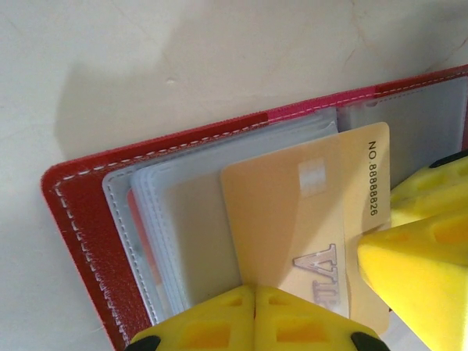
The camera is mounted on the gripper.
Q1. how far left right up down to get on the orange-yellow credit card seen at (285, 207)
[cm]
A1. 0.8 cm right, then 2.8 cm up

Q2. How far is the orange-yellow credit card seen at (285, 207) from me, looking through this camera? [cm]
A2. around 8.8 cm

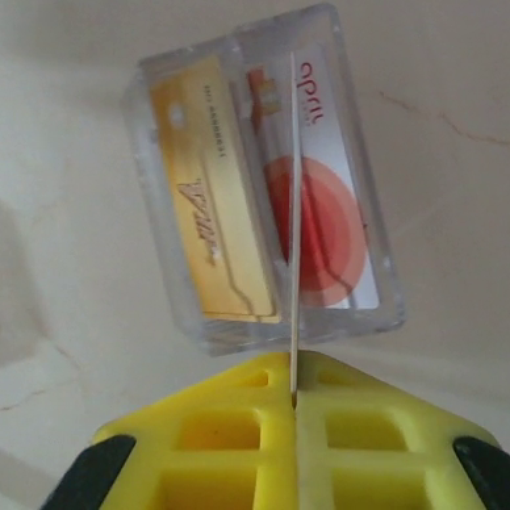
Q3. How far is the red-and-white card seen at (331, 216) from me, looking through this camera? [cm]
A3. around 16.6 cm

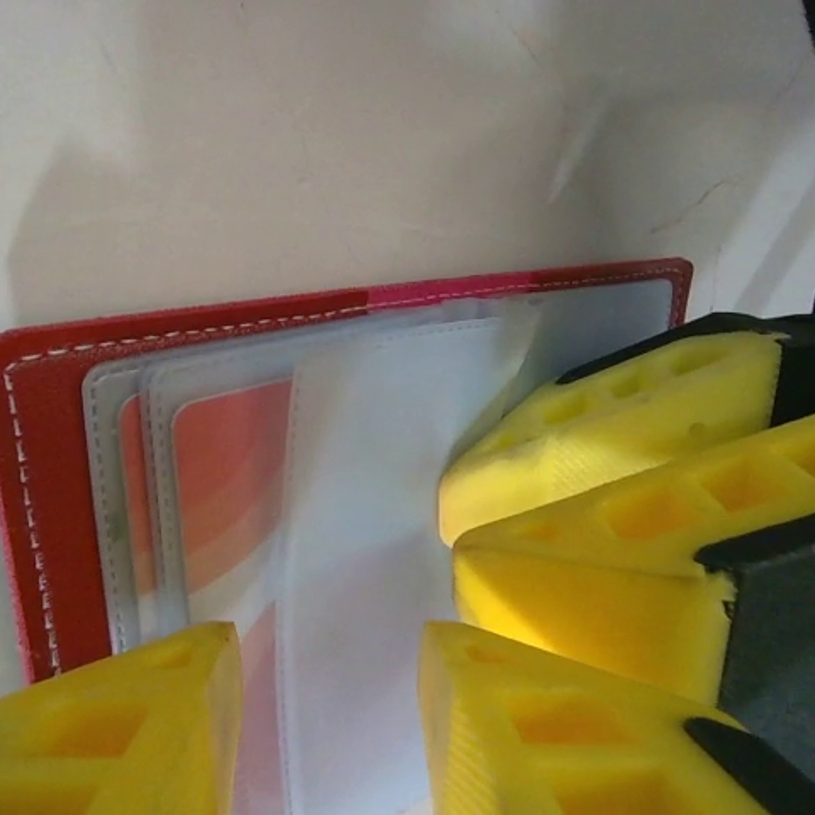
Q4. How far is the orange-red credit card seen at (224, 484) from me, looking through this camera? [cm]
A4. around 10.1 cm

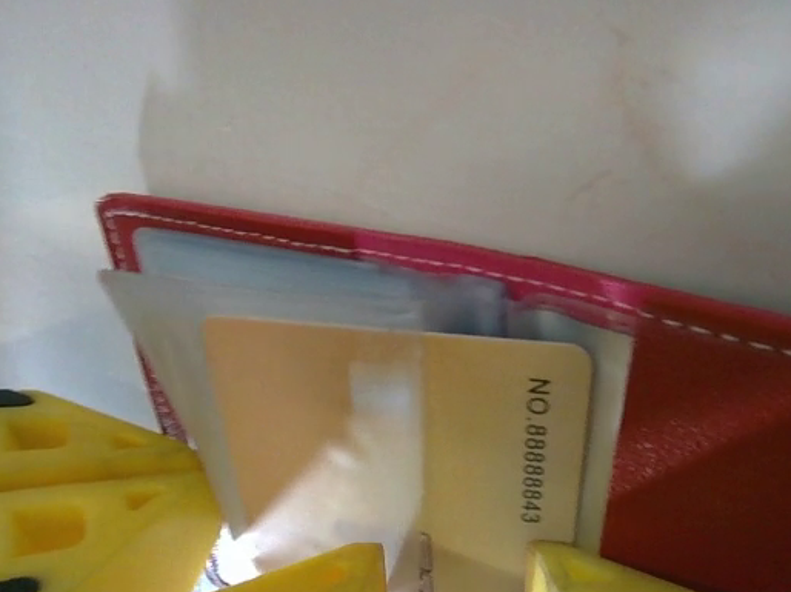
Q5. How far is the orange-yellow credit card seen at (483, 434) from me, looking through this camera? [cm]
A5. around 8.1 cm

